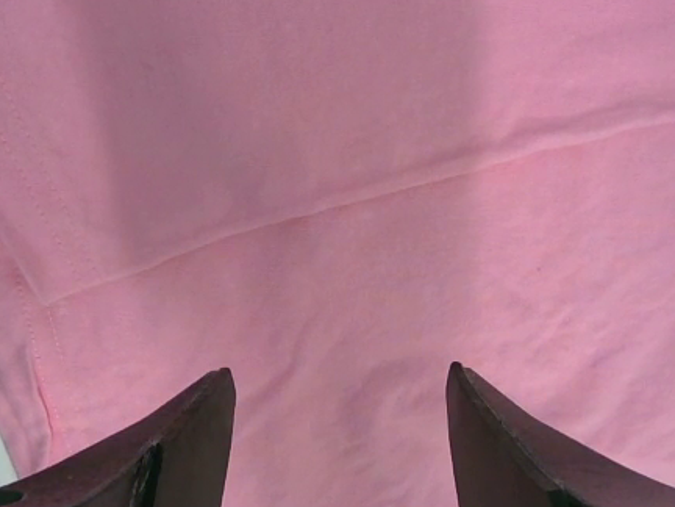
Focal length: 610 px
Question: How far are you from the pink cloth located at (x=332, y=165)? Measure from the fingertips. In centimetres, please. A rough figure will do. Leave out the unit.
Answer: 8

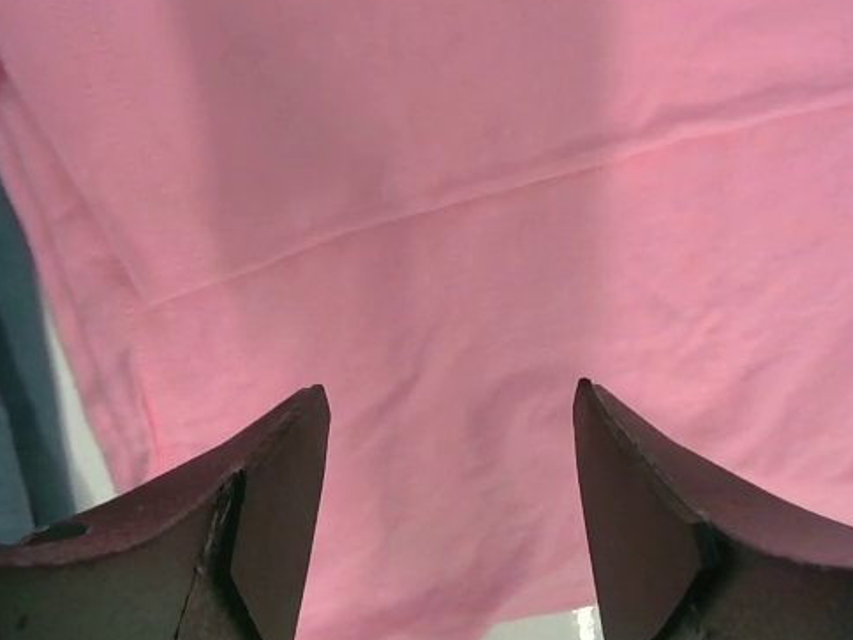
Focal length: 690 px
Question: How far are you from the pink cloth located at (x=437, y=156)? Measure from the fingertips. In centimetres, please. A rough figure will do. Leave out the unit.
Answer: 8

